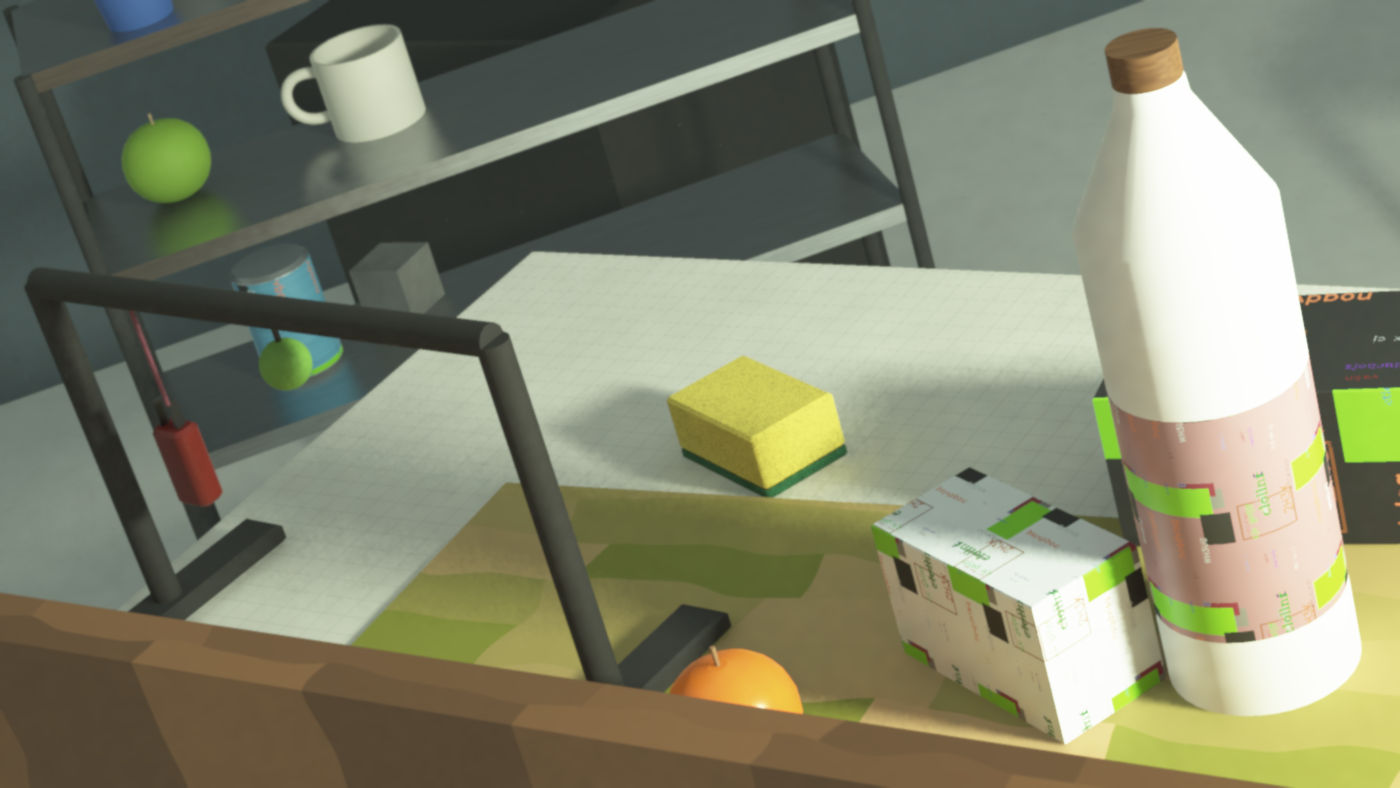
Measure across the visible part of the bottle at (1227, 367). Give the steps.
Real span ≈ 8.6 cm
Endpoints: (1106, 389), (1307, 353)
Apparent span = √((1307 − 1106)² + (389 − 353)²) = 204 px
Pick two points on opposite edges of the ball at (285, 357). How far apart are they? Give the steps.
Real span ≈ 2.6 cm
Endpoints: (285, 337), (285, 390)
Apparent span = 390 − 337 = 53 px
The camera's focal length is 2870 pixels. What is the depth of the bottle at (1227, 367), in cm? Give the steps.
Distance from the camera = focal length × real span / apparent span = 2870 × 8.6 / 204 = 121.0 cm
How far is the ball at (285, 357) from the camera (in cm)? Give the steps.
Distance from the camera = focal length × real span / apparent span = 2870 × 2.6 / 53 = 140.8 cm
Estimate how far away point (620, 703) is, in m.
0.683
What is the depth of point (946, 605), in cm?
133.6
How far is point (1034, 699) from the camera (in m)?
1.305
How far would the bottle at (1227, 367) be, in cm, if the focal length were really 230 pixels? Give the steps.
Distance from the camera = focal length × real span / apparent span = 230 × 8.6 / 204 = 9.7 cm
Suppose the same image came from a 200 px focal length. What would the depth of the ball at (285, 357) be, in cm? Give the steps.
Distance from the camera = focal length × real span / apparent span = 200 × 2.6 / 53 = 9.8 cm
